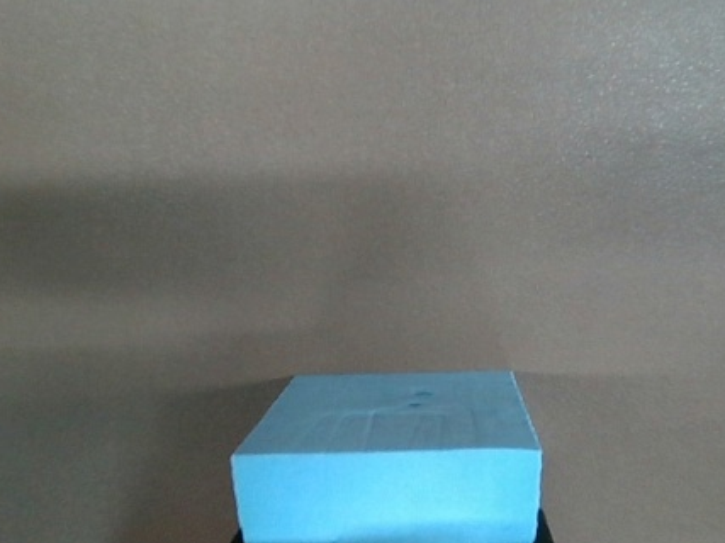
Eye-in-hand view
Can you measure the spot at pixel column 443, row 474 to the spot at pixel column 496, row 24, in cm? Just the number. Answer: 11.0
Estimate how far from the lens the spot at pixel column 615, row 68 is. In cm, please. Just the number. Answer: 16.1
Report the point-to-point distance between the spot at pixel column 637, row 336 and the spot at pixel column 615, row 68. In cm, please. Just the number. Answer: 7.1
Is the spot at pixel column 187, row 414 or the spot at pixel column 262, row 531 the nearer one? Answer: spot at pixel column 262, row 531
